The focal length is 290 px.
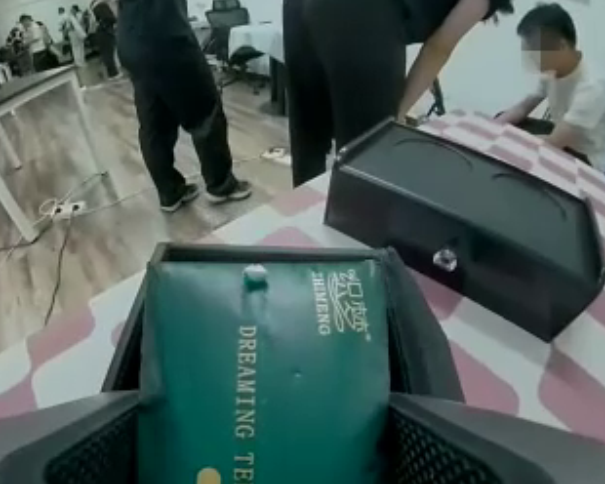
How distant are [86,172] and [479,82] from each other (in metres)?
2.89

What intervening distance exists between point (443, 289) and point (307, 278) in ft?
0.70

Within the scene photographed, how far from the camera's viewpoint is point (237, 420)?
2.65 inches

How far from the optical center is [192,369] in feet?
0.23

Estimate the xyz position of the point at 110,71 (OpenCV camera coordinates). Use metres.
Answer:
(-3.101, -2.895, 3.885)

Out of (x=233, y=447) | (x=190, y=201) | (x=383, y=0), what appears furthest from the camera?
(x=190, y=201)

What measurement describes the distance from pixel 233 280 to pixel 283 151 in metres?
2.12

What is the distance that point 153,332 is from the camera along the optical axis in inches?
2.91

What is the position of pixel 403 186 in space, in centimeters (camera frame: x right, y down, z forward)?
(8.5, -4.7, 24.5)

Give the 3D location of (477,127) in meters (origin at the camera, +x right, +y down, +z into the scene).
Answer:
(0.374, -0.240, 0.572)

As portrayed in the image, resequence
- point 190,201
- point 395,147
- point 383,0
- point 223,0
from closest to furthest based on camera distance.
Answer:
point 395,147 → point 383,0 → point 190,201 → point 223,0

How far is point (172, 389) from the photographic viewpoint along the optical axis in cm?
6.8

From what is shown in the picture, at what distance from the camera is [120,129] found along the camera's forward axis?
2.39 m

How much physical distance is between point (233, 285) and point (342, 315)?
3.3cm

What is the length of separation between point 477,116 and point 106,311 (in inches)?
31.49

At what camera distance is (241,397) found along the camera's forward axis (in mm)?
70

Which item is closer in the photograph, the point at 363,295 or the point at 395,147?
the point at 363,295

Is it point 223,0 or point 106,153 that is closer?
point 106,153

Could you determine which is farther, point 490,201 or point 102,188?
point 102,188

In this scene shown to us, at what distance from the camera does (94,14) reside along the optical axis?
323.9 centimetres

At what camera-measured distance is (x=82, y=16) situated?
3286 mm

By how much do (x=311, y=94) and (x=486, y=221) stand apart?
75.6 cm

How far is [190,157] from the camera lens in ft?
6.55
